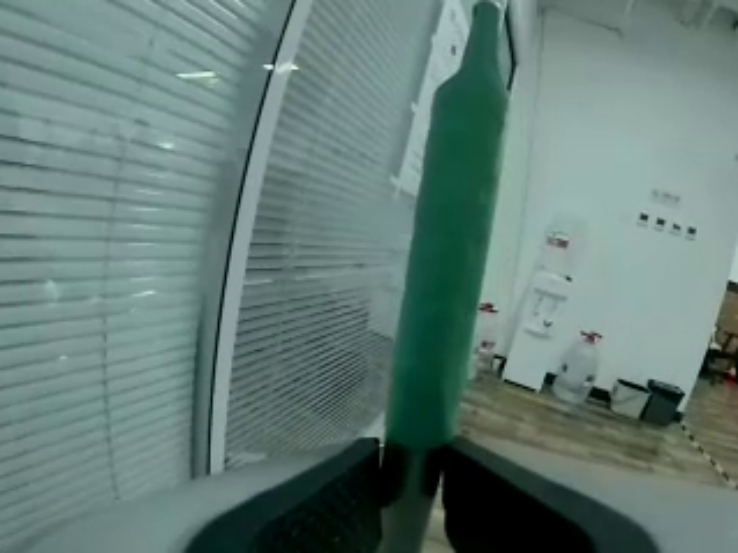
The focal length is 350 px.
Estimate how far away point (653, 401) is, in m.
2.29
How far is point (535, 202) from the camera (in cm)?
270.7
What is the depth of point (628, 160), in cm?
245.1
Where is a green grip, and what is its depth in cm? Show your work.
Position in the image: (468, 119)
Opposite edges: (416, 219), (489, 231)
Apparent span = √((489 - 416)² + (231 - 219)²) = 74 px
True span ≈ 1.9 cm
Depth = focal length · true span / apparent span = 350 · 1.9 / 74 = 9.0 cm
